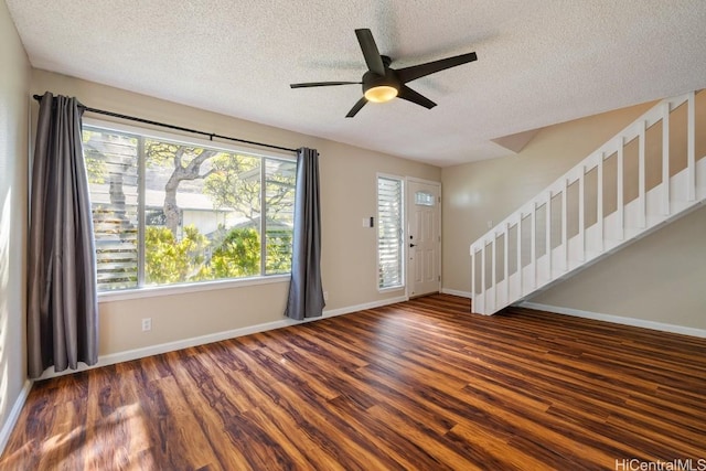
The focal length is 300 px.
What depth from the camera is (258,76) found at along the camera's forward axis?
8.25 feet

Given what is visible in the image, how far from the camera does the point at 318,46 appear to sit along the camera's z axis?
212 cm

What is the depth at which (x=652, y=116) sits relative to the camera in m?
3.07

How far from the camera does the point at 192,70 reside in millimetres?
2418

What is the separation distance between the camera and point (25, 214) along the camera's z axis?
226 cm

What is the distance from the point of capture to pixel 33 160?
7.59ft

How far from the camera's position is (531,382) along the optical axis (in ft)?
7.75

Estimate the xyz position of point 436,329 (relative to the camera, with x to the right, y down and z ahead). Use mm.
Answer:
(1031, 1160, 3695)

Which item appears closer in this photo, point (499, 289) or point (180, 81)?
point (180, 81)

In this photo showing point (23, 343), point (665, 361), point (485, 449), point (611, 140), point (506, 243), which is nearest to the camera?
point (485, 449)

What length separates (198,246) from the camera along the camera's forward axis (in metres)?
3.25

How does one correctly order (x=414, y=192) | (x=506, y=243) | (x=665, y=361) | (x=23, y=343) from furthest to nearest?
(x=414, y=192) > (x=506, y=243) > (x=665, y=361) > (x=23, y=343)

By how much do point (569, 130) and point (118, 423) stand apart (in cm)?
594

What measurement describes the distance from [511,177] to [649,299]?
7.95 ft

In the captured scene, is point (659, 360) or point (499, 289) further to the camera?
point (499, 289)

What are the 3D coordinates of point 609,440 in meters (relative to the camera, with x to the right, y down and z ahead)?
(1.45, 1.16, 1.69)

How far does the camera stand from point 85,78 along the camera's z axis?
2588 millimetres

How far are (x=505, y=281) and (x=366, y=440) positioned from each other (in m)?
3.24

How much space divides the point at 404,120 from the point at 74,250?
3.36 m

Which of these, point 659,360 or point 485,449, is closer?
point 485,449

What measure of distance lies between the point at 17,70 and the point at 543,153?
5849 mm

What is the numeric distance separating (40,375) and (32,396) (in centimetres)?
18

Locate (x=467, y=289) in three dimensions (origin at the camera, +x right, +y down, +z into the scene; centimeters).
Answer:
(213, 101, 556)
